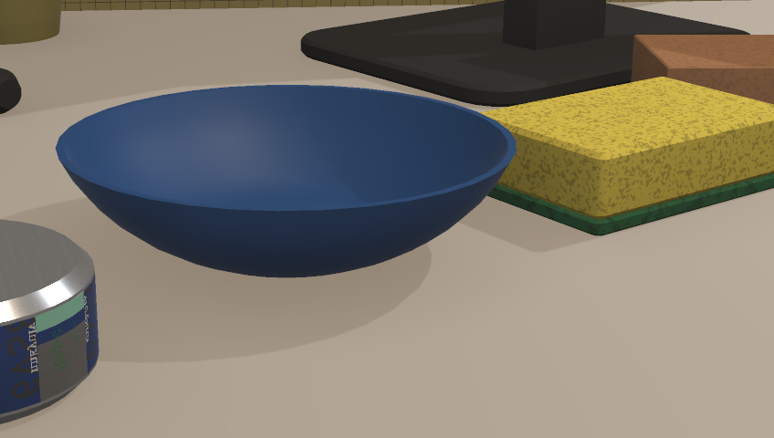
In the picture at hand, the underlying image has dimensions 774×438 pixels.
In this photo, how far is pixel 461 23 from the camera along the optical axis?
0.892 m

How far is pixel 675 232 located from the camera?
575 mm

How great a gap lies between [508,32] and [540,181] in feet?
0.872

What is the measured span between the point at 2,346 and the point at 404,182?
0.219 m

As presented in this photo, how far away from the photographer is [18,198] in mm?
603

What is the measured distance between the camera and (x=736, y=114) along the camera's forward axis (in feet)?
2.021

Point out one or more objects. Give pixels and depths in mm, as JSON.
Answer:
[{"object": "bowl", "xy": [286, 170], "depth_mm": 607}, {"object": "sponge", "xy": [634, 153], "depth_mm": 568}]

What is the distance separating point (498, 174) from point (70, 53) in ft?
1.312

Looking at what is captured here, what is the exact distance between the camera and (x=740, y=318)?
0.496 metres

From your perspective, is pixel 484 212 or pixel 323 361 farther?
pixel 484 212

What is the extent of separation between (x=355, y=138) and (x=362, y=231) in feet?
0.437

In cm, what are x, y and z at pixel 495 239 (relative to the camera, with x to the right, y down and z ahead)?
(4.0, 0.8, 56.5)

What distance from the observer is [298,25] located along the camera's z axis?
930 mm

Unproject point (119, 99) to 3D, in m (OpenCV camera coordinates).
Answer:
(-0.131, -0.058, 0.752)

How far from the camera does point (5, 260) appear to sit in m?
0.436

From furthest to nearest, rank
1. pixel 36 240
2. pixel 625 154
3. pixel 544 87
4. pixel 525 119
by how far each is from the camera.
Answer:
pixel 544 87, pixel 525 119, pixel 625 154, pixel 36 240

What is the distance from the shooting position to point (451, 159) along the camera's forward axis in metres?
0.583

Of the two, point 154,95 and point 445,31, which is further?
point 445,31
